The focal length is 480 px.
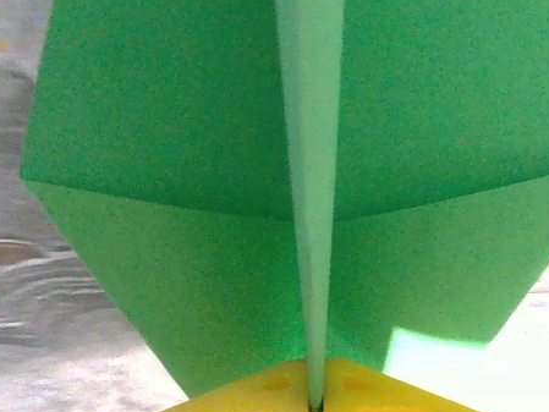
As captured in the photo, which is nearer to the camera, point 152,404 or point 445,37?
point 445,37

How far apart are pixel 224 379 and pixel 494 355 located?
0.281 ft

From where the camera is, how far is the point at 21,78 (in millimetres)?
81

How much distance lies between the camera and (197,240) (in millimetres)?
81

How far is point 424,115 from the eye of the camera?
2.99 inches

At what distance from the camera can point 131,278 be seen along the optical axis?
84 millimetres

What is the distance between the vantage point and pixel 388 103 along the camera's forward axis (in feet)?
0.248

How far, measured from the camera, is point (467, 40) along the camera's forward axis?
0.242ft

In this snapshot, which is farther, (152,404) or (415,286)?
(152,404)

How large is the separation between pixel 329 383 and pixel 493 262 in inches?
1.44

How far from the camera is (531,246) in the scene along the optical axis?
8.3 centimetres

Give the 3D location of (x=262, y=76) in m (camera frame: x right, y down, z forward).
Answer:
(-0.002, -0.020, 0.075)

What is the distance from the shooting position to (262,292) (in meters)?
0.086

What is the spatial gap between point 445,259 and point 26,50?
0.079m

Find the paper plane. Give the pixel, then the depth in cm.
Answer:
(449,94), 7.5 cm

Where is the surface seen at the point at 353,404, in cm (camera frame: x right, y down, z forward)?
(1.2, 2.9, 7.0)

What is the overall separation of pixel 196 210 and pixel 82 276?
32 millimetres
